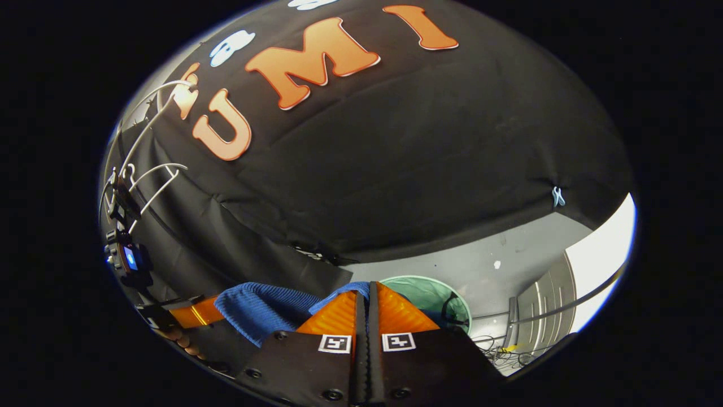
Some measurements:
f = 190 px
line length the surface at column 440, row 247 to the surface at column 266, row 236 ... 102.1 cm
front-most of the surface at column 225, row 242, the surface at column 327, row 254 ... The surface at column 225, row 242
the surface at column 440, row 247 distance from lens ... 102.2 cm
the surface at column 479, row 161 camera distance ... 60.3 cm
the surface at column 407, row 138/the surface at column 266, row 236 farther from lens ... The surface at column 266, row 236
